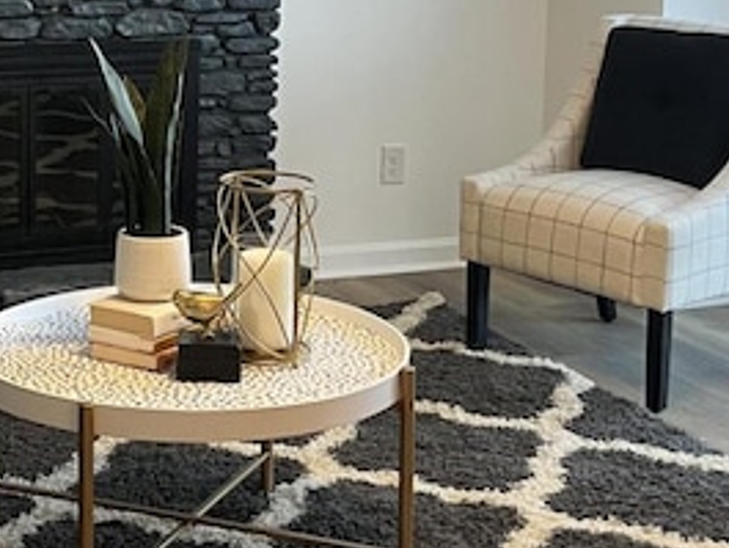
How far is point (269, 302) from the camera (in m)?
3.14
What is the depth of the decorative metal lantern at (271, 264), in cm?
313.9
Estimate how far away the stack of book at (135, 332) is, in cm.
312.3
